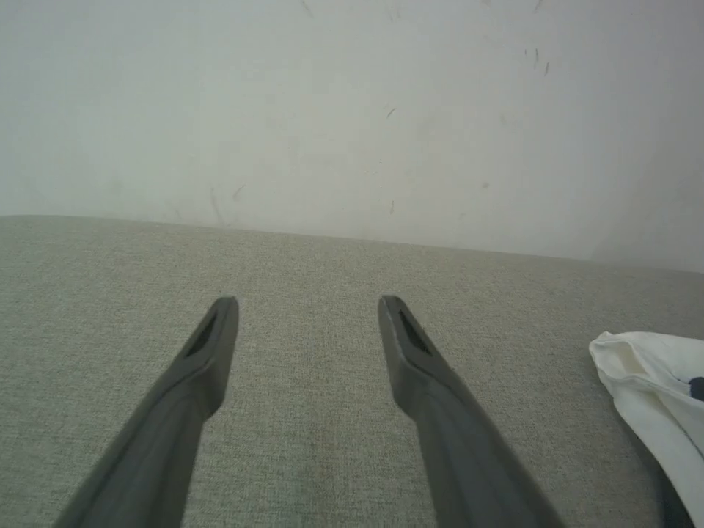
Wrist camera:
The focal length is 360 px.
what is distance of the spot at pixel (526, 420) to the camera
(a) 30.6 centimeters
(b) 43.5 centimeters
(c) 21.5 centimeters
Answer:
(c) 21.5 centimeters
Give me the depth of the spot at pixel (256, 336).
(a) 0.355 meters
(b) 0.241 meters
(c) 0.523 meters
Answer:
(b) 0.241 meters
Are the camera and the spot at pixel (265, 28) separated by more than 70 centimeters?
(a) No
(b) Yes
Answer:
(a) No
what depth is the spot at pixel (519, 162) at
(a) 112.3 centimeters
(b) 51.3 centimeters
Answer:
(b) 51.3 centimeters
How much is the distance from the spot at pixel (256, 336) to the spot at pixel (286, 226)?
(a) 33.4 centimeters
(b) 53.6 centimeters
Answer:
(a) 33.4 centimeters
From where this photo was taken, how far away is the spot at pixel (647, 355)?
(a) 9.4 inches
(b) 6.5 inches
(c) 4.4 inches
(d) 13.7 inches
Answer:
(a) 9.4 inches
